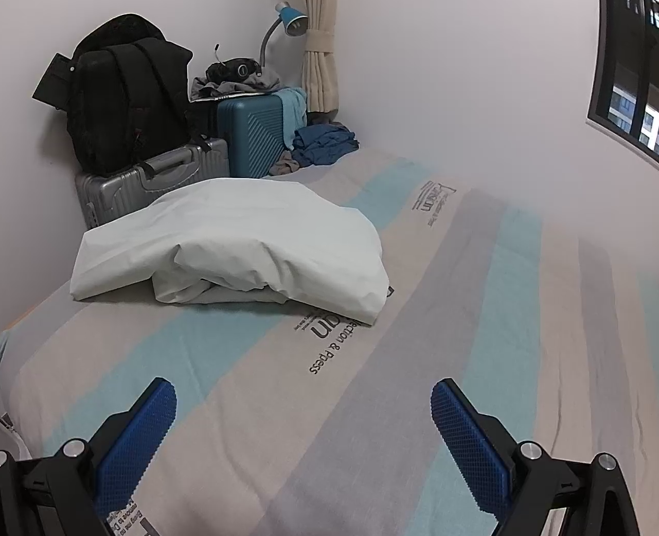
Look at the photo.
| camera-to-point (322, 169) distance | 106.0 cm |
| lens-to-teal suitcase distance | 95.5 cm |
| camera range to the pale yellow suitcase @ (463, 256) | not visible |
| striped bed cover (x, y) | (479, 371) |
